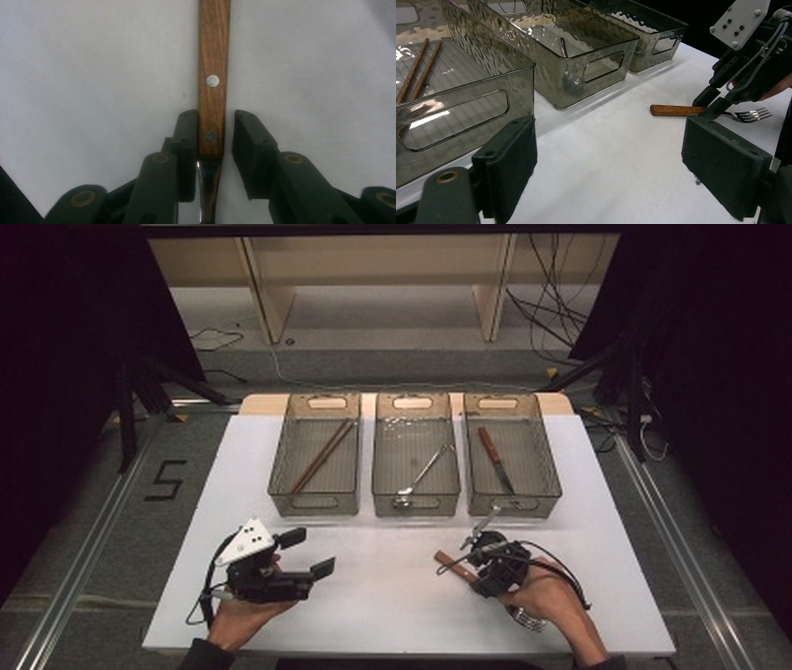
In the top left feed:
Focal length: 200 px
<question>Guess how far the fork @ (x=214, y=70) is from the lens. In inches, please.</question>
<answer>3.9 inches.</answer>
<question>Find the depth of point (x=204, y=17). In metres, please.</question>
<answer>0.100 metres.</answer>
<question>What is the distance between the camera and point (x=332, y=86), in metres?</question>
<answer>0.111 metres.</answer>
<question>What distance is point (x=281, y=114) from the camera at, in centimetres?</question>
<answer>11.2 centimetres.</answer>
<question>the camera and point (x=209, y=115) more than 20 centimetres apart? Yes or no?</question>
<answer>No.</answer>
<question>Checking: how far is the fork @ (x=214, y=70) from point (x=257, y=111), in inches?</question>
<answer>1.4 inches.</answer>
